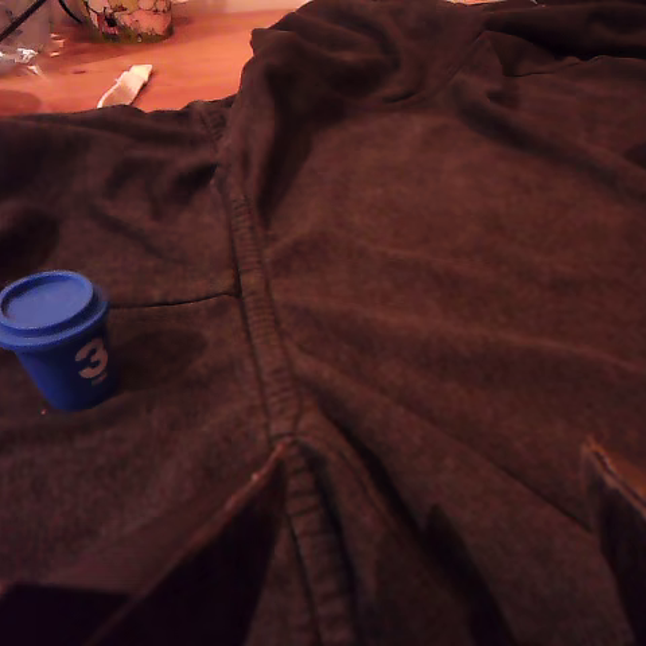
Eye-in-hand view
1. What is the distance between the camera and the blue capsule near (54,337)? Reply in plain English.
The camera is separated from the blue capsule near (54,337) by 19.6 centimeters.
2. What is the distance between the camera and the table near (189,70)? Reply in plain English.
The camera is separated from the table near (189,70) by 48.2 centimeters.
3. Need to know how long the blue capsule near (54,337) is before moving on. Reply in plain English.
The overall length of the blue capsule near (54,337) works out to 4.8 centimeters.
